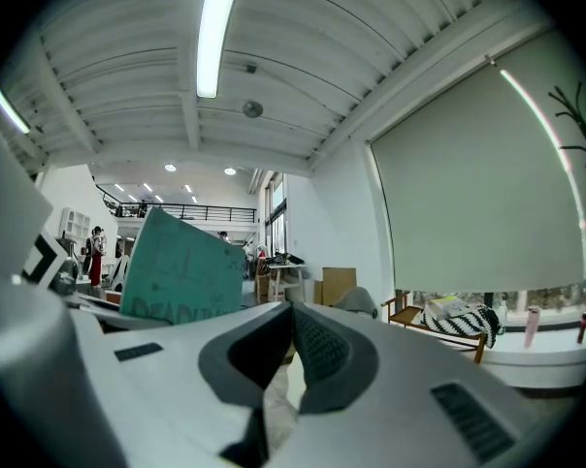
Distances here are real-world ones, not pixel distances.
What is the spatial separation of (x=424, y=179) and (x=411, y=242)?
62.8 cm

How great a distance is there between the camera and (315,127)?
1753 millimetres

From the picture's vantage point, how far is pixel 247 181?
24.905 ft

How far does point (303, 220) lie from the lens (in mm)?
2873

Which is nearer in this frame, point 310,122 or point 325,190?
point 310,122

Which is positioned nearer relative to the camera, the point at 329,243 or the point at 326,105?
the point at 326,105

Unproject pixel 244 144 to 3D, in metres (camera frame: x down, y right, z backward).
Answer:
(-1.411, -0.780, -2.011)

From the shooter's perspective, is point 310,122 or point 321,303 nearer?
point 310,122

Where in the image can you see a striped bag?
(460,321)

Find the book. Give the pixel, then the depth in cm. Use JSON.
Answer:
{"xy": [182, 269], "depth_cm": 15.8}

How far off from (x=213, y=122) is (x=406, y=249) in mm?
2734

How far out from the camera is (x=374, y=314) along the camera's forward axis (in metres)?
1.141

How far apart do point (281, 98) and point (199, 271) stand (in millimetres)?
1938

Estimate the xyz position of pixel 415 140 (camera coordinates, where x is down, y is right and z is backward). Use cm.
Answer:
(-95.4, 126.4, -105.4)

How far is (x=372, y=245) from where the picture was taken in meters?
1.408

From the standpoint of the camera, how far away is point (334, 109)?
1.446 m

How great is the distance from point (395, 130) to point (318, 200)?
150.9 cm

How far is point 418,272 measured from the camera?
43.30 inches

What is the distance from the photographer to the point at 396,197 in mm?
1345
